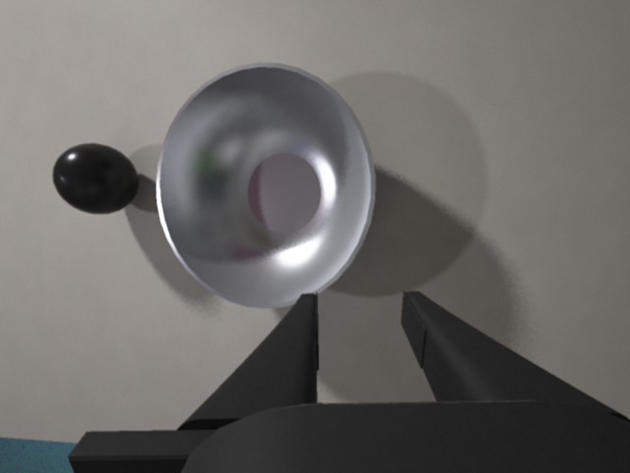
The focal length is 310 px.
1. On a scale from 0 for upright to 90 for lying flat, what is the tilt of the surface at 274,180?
90°
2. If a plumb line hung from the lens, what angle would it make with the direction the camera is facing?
18°
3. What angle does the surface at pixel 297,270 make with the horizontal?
49°
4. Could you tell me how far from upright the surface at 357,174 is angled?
35°
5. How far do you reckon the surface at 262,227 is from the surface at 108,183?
5.5 in
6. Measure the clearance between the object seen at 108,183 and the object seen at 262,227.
2.4 in
